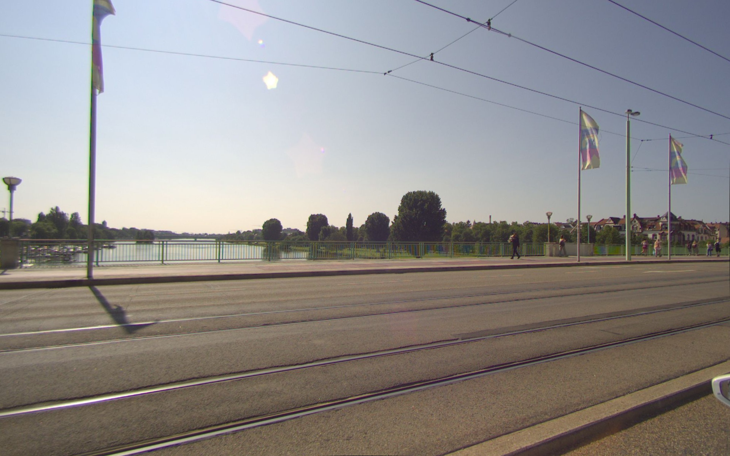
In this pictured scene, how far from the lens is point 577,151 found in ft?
82.0

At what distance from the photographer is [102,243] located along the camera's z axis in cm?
1639

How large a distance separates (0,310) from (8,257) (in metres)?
10.5

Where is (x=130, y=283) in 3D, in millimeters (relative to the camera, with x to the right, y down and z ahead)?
(-7483, 1603, 11837)

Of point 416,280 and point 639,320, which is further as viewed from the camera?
point 416,280

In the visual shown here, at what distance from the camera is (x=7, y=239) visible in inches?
582

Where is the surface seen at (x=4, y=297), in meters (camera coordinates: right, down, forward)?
(-8.55, 1.52, 8.82)

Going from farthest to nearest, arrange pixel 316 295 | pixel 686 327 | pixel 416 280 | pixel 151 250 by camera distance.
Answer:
pixel 151 250 > pixel 416 280 > pixel 316 295 > pixel 686 327

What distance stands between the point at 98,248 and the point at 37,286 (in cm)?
576

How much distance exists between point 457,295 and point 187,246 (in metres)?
14.2

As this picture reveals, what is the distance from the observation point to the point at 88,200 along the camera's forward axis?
1241cm

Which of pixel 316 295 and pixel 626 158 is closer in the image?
pixel 316 295

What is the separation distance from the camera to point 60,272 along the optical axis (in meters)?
12.5

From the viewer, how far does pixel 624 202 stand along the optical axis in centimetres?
2790

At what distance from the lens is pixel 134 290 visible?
33.2ft

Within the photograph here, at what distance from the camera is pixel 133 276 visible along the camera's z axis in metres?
12.5

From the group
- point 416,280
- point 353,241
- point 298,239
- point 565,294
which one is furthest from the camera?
point 353,241

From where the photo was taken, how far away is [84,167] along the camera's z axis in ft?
40.1

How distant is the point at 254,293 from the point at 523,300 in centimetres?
642

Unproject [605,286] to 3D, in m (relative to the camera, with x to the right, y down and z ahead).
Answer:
(6.73, 1.52, 10.62)

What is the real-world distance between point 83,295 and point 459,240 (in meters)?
21.8

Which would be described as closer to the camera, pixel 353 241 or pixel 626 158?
pixel 353 241

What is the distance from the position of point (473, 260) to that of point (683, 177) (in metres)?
21.8
